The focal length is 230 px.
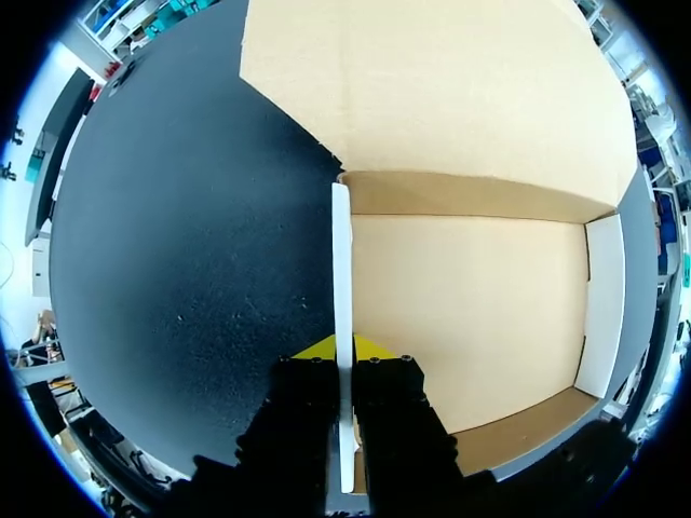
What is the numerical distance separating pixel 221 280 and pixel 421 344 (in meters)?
0.110

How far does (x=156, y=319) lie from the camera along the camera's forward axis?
0.352 feet

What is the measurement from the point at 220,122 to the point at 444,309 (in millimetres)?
178

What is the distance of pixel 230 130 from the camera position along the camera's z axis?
11.6 cm

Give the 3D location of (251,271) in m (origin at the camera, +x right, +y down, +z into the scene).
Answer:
(-0.049, 0.009, 0.109)

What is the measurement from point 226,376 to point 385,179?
13.4cm

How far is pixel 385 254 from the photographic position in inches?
4.31

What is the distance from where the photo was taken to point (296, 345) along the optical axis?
0.344ft

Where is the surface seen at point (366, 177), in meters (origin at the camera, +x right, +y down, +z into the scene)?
(0.008, -0.032, 0.092)

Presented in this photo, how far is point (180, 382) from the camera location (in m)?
0.103

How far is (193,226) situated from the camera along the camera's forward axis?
11.1 cm

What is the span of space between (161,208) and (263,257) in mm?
90

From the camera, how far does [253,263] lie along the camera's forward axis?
0.357 ft

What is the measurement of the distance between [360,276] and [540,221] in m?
0.122

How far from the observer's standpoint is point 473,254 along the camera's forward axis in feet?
0.352

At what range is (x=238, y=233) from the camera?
0.110 meters

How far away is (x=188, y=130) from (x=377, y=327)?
0.183m

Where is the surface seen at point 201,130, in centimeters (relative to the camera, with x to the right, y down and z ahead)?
(-10.2, -8.6, 11.8)
